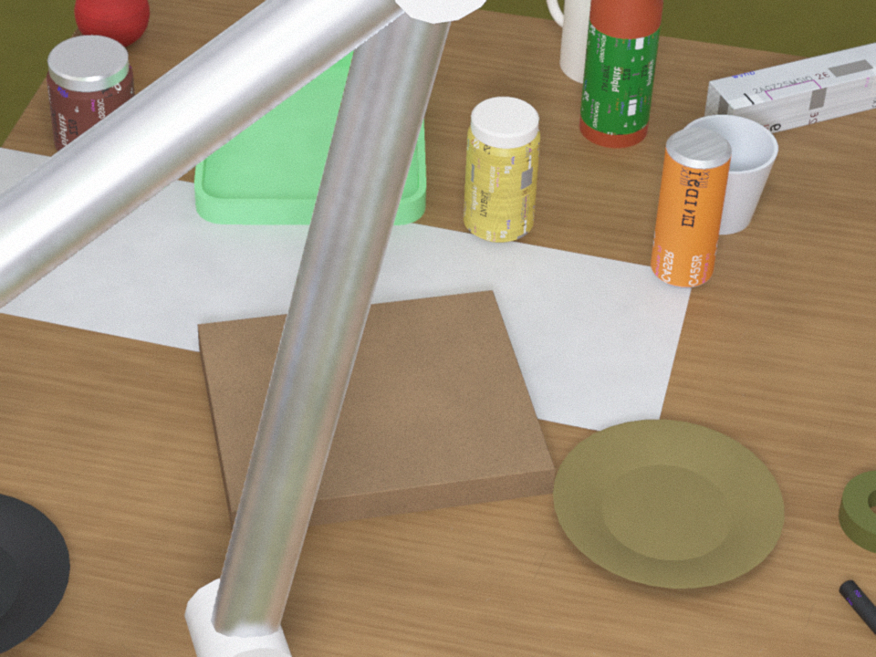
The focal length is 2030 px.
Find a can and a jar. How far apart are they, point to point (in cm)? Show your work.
Can: at (690, 207), depth ≈ 164.3 cm
Jar: at (501, 170), depth ≈ 168.4 cm
Gap across the image ≈ 15.5 cm
Depth gap = 168.4 − 164.3 = 4.1 cm
Straight-line distance = √(gap across the image² + depth gap²) = √(15.5² + 4.1²) = 16.0 cm
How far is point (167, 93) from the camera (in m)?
0.91
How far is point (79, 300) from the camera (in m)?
1.67
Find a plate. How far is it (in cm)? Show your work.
Position in the image: (668, 504)
Edges: (554, 504), (783, 504)
Span in pixels = 783 − 554 = 229 px
True span ≈ 17.0 cm
Distance from the camera = focal length × true span ÷ span in pixels = 2030 × 17.0 ÷ 229 = 150.7 cm
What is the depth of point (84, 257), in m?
1.71
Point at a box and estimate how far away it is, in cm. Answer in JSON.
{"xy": [399, 412], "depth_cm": 154.5}
